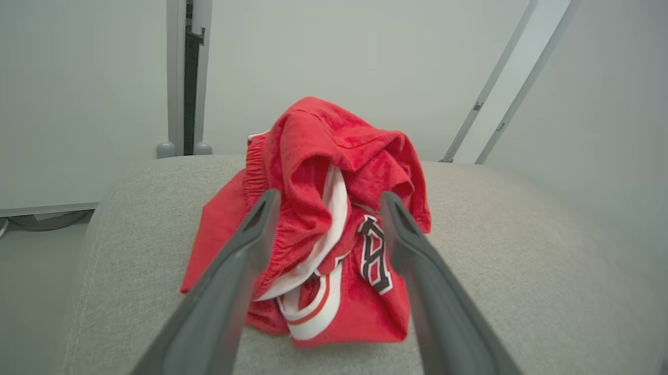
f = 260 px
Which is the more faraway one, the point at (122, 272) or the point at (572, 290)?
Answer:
The point at (572, 290)
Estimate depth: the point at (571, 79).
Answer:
Roughly 82.6 centimetres
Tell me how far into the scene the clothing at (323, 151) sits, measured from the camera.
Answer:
Roughly 15.2 centimetres
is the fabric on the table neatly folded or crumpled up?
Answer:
it's crumpled up in a loose heap.
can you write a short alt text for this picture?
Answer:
a bunched-up red and white piece of clothing sits on a grey surface between two gripper fingers.
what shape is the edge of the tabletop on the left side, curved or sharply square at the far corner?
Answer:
the far left corner of the tabletop looks rounded.
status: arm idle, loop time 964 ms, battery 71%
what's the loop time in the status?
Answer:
the loop time is 964 ms.
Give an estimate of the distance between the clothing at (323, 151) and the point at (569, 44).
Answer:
Roughly 116.6 centimetres
